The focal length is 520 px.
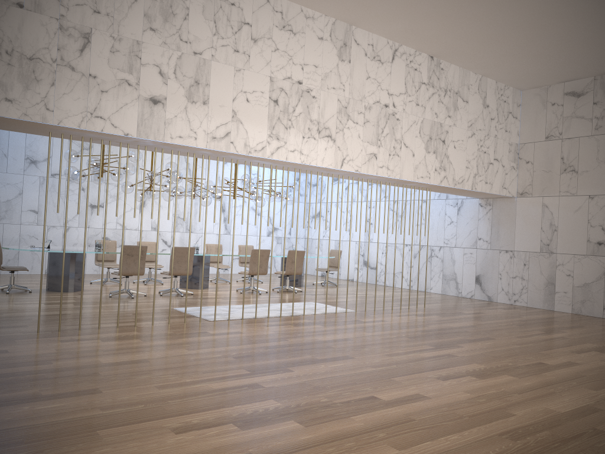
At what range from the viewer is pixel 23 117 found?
5987 millimetres

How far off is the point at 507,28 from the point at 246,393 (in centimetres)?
754

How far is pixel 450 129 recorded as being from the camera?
1069cm

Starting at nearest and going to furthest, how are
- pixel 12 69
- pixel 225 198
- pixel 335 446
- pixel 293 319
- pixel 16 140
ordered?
pixel 335 446, pixel 12 69, pixel 293 319, pixel 16 140, pixel 225 198

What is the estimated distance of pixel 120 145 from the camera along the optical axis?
6.92 meters

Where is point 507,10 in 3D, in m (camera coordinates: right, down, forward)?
(3.18, -3.36, 8.15)

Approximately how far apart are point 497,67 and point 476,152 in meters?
1.78

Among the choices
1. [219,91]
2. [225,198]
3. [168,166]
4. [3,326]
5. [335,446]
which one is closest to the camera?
[335,446]

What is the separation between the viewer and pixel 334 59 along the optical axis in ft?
28.8

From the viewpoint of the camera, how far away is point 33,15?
6.03m

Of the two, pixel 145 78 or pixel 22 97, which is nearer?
pixel 22 97

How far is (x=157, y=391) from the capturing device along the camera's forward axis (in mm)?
4339

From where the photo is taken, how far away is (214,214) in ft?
25.5

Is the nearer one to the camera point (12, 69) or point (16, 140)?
point (12, 69)

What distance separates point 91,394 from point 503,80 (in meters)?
10.6

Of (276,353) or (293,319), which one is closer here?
(276,353)

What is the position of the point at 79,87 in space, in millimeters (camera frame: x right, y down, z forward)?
(-2700, -1692, 6343)

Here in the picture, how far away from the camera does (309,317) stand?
28.6ft

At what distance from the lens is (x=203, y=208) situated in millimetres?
16158

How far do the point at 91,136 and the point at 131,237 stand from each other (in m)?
8.36

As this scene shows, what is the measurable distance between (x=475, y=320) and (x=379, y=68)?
4.82 metres

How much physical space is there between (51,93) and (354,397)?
4.85 meters

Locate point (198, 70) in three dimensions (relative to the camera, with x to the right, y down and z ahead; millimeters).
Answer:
(-1450, -2172, 7284)
